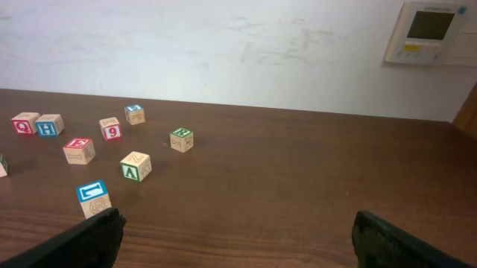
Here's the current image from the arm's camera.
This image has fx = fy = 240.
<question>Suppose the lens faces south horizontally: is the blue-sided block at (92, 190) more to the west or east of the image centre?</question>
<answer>East.</answer>
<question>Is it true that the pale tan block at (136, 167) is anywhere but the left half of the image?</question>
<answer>No.</answer>
